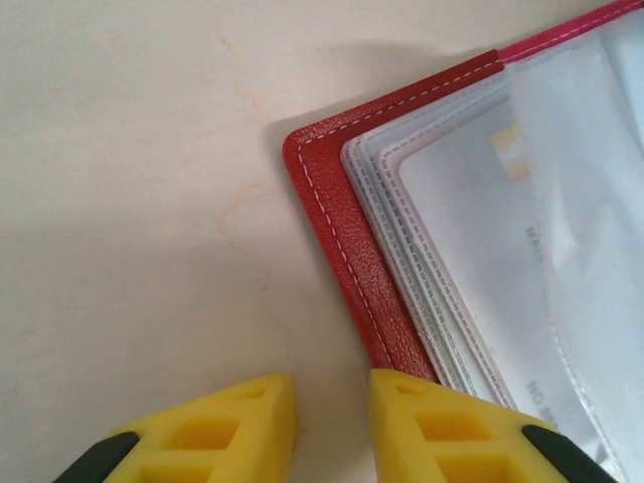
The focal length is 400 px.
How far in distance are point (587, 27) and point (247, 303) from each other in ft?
0.36

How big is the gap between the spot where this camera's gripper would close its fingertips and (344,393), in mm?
5

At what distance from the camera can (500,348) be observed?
100 mm

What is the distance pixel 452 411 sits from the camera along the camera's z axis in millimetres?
70

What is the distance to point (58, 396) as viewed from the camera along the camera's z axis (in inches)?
3.31

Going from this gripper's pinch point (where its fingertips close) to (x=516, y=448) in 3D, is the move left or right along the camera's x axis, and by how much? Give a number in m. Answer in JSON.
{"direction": "right", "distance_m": 0.027}

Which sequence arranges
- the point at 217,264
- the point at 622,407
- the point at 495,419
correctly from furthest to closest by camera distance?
the point at 622,407, the point at 217,264, the point at 495,419

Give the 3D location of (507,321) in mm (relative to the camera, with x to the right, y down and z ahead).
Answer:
(47, 21, 100)

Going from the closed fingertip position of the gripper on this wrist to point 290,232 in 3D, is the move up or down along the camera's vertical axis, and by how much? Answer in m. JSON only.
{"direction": "up", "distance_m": 0.037}

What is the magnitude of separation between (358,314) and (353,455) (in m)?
0.04

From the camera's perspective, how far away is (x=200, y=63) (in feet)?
0.28

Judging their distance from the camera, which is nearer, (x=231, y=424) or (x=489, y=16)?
(x=231, y=424)

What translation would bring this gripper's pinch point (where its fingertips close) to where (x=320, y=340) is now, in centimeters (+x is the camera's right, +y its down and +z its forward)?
(-0.2, -1.1, 0.1)

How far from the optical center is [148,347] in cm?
8.7

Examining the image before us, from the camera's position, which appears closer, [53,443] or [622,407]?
[53,443]

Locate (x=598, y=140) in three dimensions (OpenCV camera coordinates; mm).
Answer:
(73, -27, 104)

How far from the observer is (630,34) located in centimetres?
10.2

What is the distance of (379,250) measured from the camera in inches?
3.64

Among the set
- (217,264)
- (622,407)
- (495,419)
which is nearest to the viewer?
(495,419)

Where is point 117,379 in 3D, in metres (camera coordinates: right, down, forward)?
(-0.045, 0.031, 0.086)

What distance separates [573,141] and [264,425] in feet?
0.33

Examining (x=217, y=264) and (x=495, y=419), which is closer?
(x=495, y=419)

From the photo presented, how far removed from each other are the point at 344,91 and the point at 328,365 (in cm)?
6.5

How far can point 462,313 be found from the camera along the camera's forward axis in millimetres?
96

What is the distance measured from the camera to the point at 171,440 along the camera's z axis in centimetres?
6.4

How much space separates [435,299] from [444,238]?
15 mm
